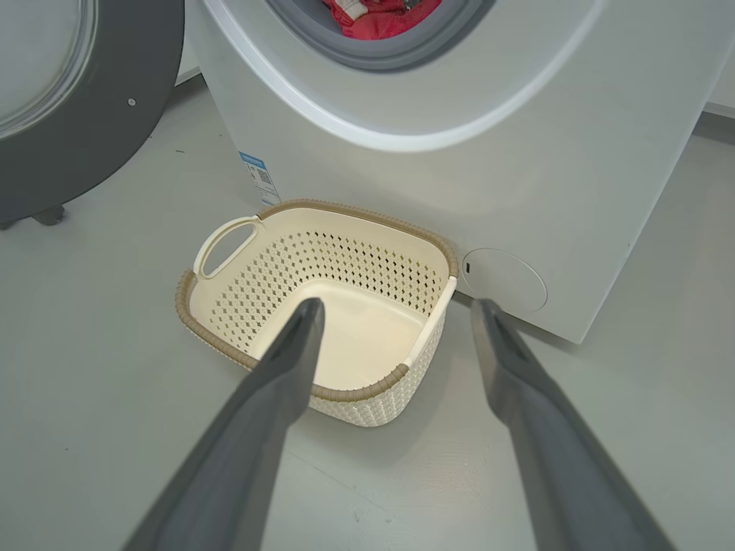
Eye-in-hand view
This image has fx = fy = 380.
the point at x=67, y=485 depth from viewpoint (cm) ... 44.7
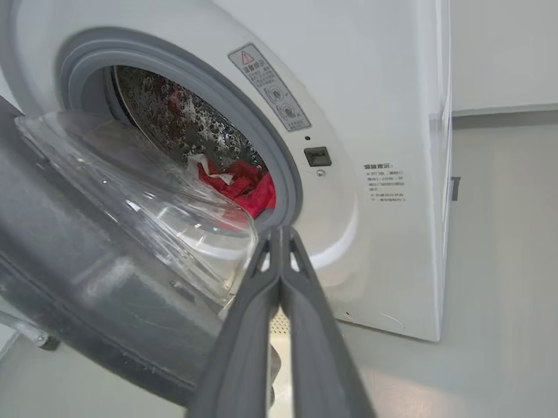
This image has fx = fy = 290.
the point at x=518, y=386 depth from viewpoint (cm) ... 44.4
